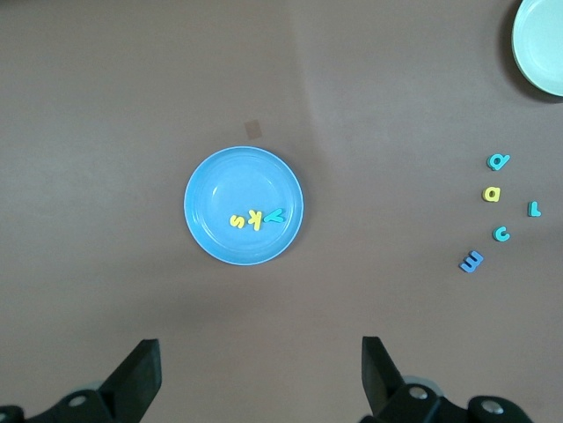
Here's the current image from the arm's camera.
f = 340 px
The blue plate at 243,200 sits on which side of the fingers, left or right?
Easy: left.
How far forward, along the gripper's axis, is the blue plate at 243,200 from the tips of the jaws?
About 16.8 inches, forward only.
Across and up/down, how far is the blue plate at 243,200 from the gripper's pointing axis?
Shift 2.4 inches left and 2.0 inches up.
